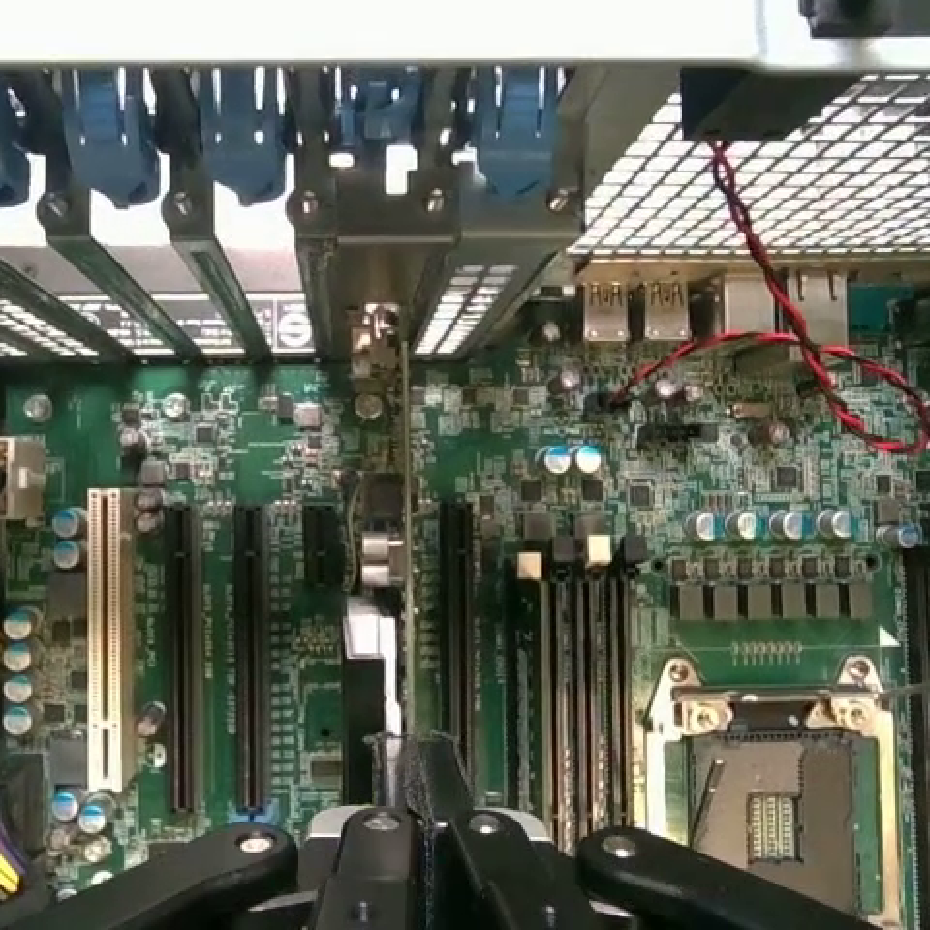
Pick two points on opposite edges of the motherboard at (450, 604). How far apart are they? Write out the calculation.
Physical span: about 27.8 cm
Endpoints: (8, 601), (911, 608)
Apparent span = sqrt((911 - 8)^2 + (608 - 601)^2) = 903 px
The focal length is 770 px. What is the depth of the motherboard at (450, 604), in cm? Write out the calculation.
Distance from the camera = focal length * physical span / apparent span = 770 * 27.8 / 903 = 23.7 cm
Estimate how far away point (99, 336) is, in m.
0.202
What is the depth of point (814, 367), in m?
0.126
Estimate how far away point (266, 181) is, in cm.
11.7
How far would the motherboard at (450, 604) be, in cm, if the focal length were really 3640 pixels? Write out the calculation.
Distance from the camera = focal length * physical span / apparent span = 3640 * 27.8 / 903 = 112.1 cm
